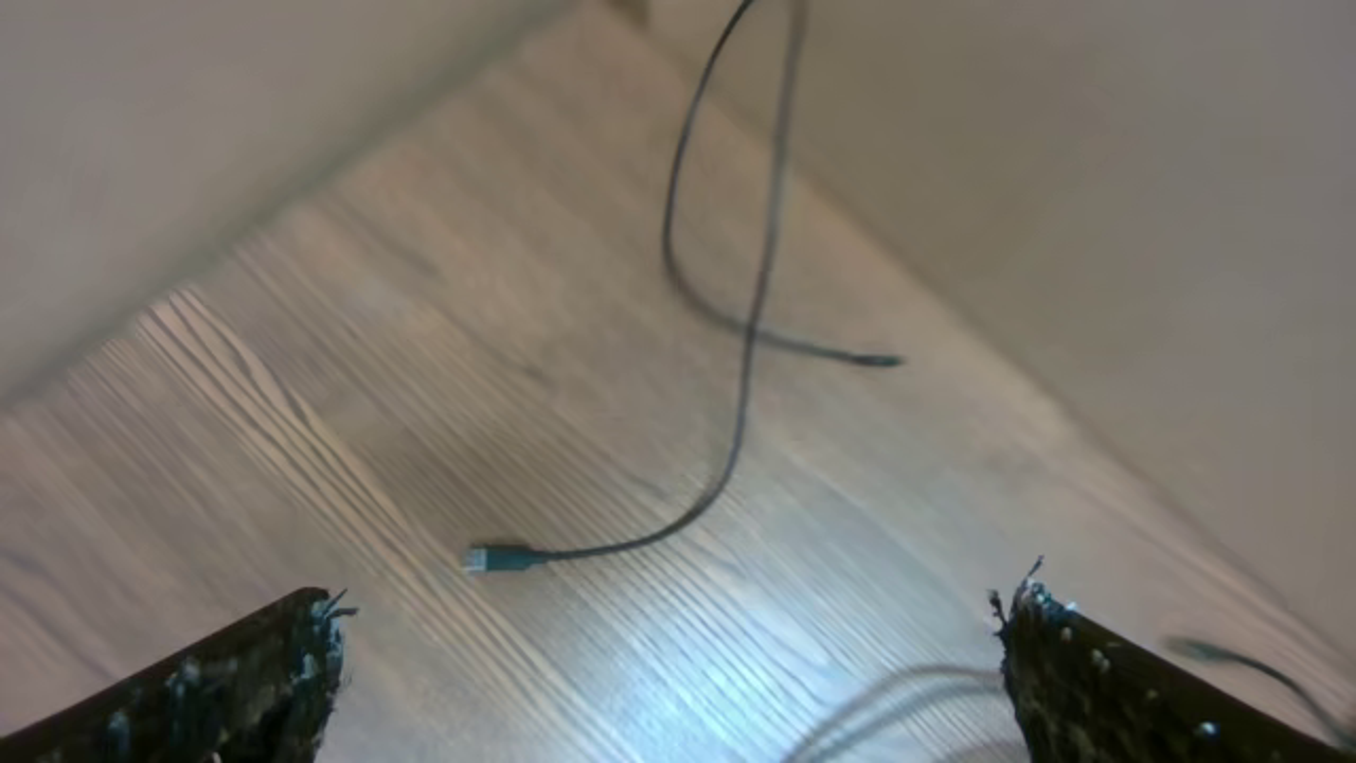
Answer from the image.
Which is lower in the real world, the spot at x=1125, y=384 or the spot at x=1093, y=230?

The spot at x=1125, y=384 is lower.

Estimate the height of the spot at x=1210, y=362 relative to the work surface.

It's 12.5cm up.

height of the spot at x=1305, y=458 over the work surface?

It's 12.0cm up.

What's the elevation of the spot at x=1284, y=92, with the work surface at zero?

Its height is 25.0cm.

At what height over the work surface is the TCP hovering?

The tips are 35.3cm up.

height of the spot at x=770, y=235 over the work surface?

Its height is 0.0cm.

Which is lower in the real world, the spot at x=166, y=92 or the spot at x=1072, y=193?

The spot at x=166, y=92 is lower.

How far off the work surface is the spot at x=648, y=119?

Its height is 0.0cm.

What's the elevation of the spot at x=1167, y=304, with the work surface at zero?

It's 13.5cm up.

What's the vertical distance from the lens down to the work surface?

It's 45.3cm up.

